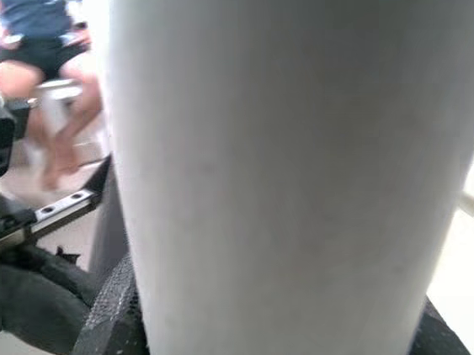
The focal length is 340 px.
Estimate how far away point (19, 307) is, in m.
0.132
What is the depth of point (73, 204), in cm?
18.6
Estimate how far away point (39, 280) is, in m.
0.137
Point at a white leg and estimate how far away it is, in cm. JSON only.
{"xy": [284, 177], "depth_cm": 4.6}
